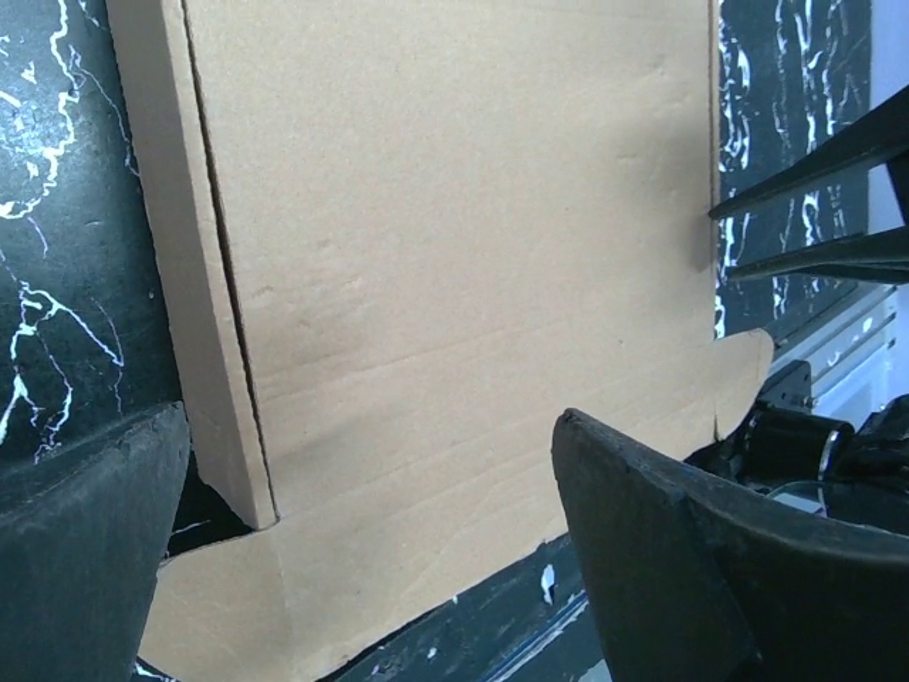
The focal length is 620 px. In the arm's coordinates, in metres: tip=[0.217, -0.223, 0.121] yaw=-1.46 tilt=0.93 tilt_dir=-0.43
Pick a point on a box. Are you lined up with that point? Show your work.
Box: pixel (428, 162)
Spot straight below the gripper: (286, 390)
Error right in the image: about 0.052 m
Error up in the image: about 0.072 m
Image right, in the arm's axes = (cos(yaw), sin(yaw)) = (cos(-1.46), sin(-1.46)) = (0.111, -0.994)
Image up, in the arm's axes = (-sin(yaw), cos(yaw)) = (0.994, 0.111)
Move = error right * image right + error up * image up = 0.052 * (0.111, -0.994) + 0.072 * (0.994, 0.111) = (0.077, -0.044) m
Target = tip + move = (0.217, -0.223) + (0.077, -0.044) = (0.294, -0.267) m
Distance to move = sqrt(0.077^2 + (-0.044)^2) = 0.089 m
Lined up (within 0.02 m)? 0.089 >= 0.02, so no
